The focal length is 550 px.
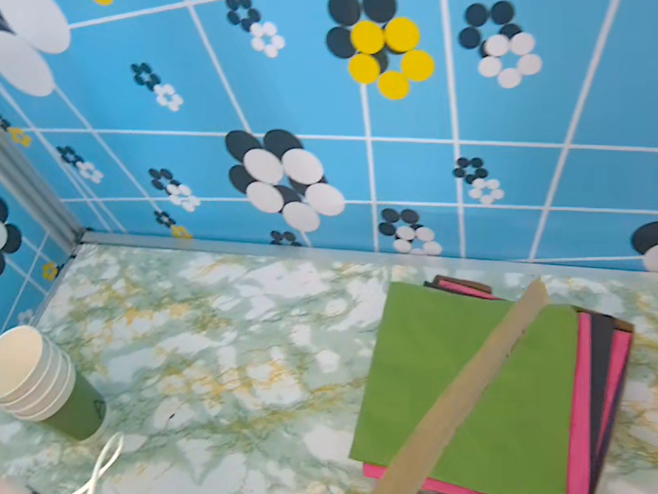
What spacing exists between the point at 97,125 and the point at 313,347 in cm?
42.7

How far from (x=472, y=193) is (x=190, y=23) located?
366 millimetres

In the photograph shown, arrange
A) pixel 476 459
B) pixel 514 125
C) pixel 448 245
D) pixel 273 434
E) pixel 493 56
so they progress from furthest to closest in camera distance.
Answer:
pixel 448 245, pixel 273 434, pixel 514 125, pixel 493 56, pixel 476 459

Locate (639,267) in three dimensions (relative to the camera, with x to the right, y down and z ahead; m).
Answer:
(0.363, 0.027, 0.673)

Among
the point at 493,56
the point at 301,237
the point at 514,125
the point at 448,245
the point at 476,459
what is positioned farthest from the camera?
the point at 301,237

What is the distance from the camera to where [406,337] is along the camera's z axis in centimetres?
59.5

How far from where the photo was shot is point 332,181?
2.369ft

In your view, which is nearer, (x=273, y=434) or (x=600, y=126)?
(x=600, y=126)

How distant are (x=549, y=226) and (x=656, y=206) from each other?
10.6cm

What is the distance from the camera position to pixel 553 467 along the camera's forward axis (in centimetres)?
49.5

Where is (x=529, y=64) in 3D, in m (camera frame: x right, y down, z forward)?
(0.182, -0.153, 0.535)

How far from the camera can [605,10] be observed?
0.482 meters

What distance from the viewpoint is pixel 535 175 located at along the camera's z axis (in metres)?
0.623

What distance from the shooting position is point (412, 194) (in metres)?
0.699

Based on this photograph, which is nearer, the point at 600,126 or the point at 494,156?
the point at 600,126

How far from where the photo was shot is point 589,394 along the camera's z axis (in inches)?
20.99

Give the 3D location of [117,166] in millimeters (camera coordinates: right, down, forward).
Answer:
(-322, -112, 833)

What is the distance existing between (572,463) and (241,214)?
535 millimetres

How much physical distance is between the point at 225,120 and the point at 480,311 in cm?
37.6

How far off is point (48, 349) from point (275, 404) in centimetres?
27.4

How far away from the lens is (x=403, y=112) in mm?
615

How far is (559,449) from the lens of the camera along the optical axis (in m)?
0.504

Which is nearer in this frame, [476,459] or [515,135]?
[476,459]
